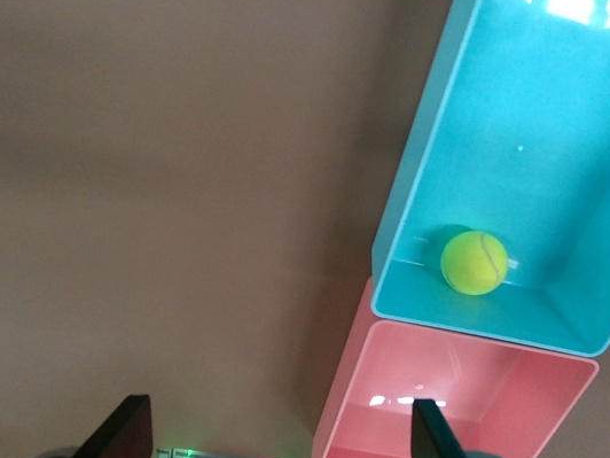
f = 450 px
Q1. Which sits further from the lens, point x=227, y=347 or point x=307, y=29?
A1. point x=227, y=347

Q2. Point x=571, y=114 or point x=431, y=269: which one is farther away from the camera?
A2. point x=431, y=269

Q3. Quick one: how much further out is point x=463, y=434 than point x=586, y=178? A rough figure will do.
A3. 17 centimetres

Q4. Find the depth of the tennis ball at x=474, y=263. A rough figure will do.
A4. 44 centimetres

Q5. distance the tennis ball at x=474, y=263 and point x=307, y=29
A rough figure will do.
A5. 27 centimetres

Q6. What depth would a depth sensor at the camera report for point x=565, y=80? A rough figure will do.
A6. 41 centimetres

